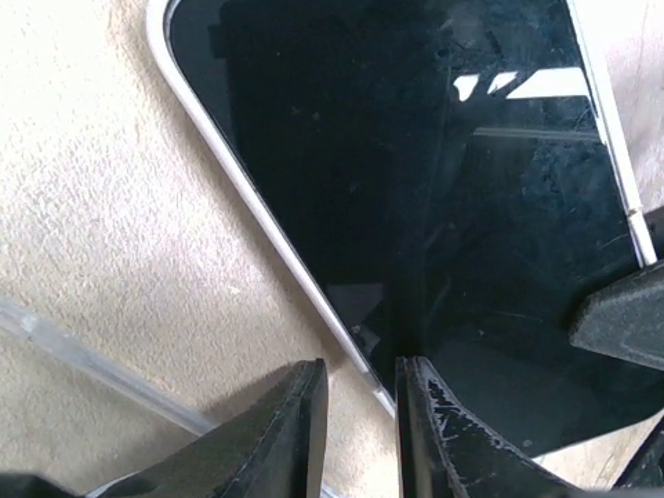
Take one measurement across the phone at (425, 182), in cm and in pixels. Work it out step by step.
True span ≈ 7.9 cm
Opposite edges: (260, 224), (620, 133)
Span in the image = √((620 − 260)² + (224 − 133)²) = 371 px
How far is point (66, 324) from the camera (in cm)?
11.1
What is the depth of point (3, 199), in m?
0.10
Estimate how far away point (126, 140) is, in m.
0.11
